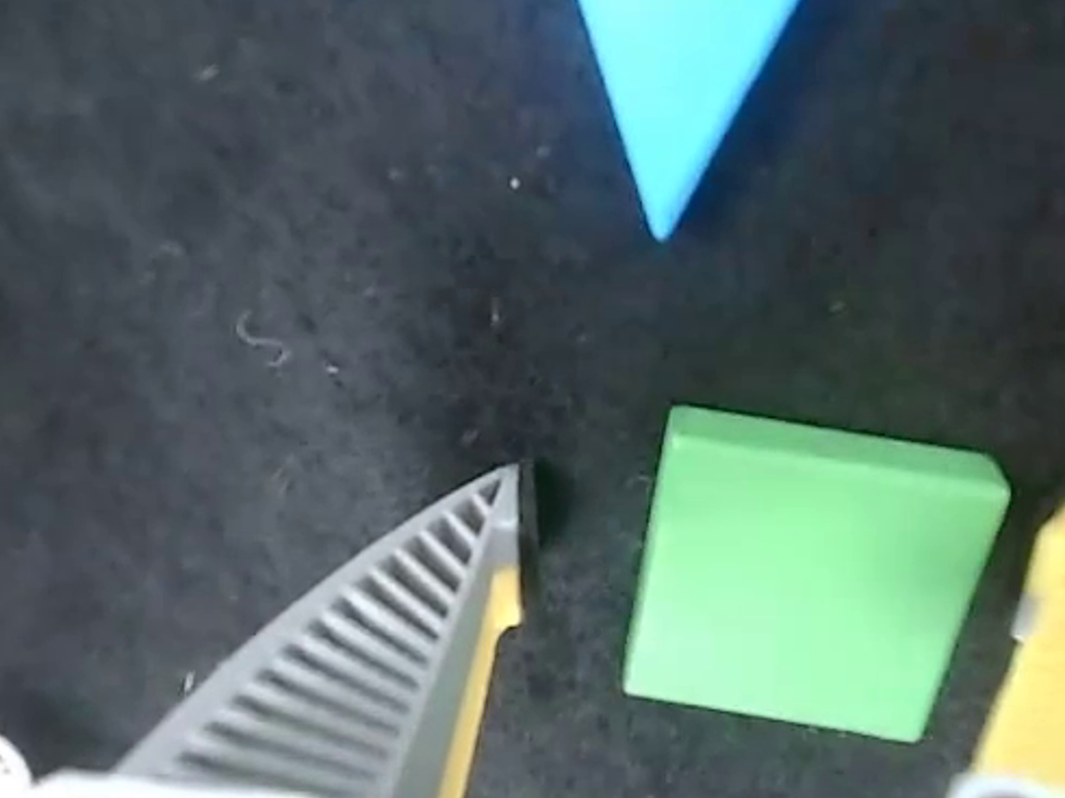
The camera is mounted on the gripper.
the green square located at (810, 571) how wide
approx. 34 millimetres
